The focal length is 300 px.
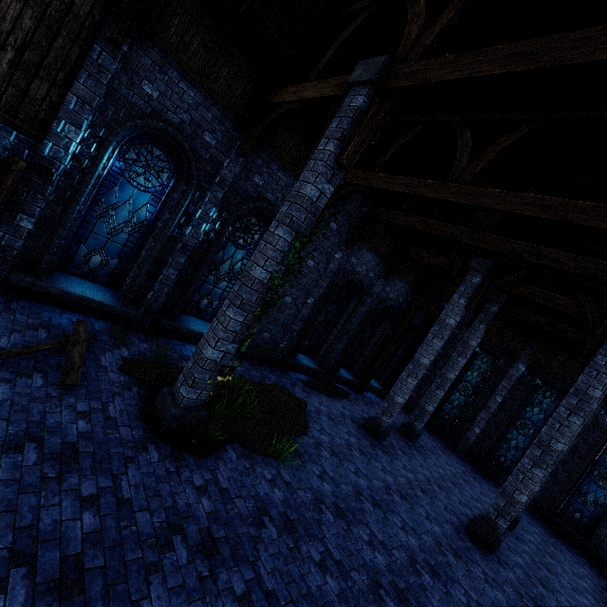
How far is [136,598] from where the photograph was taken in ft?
9.65

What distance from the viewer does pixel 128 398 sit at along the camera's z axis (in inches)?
215

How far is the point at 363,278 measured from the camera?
12.6 m

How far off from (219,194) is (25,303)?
4.83m

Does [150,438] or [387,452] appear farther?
[387,452]

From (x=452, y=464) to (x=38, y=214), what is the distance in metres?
16.5

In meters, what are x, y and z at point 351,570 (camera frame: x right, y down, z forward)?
(0.75, 4.18, 4.75)

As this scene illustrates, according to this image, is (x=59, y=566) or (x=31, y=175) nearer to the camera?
(x=59, y=566)

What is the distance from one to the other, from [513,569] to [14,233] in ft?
45.3

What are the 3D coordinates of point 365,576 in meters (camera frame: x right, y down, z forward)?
(0.99, 4.32, 4.81)

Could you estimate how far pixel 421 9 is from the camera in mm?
4855

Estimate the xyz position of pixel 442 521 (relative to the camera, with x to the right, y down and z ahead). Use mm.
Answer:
(3646, 5712, 7965)

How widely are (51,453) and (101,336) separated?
3.56 meters

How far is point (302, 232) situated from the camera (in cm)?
516

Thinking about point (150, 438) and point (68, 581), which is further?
point (150, 438)

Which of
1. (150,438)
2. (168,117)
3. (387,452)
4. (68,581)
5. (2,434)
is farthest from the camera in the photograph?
(387,452)

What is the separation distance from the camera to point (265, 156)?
8141mm

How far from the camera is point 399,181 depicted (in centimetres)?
774

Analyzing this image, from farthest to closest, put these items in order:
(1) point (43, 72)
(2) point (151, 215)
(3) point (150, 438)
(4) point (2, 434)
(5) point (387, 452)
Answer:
(5) point (387, 452), (2) point (151, 215), (1) point (43, 72), (3) point (150, 438), (4) point (2, 434)

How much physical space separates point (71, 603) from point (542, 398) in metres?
18.2

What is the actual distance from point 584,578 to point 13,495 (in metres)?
15.6

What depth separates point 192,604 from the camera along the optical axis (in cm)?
316

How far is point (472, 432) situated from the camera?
15.5 m
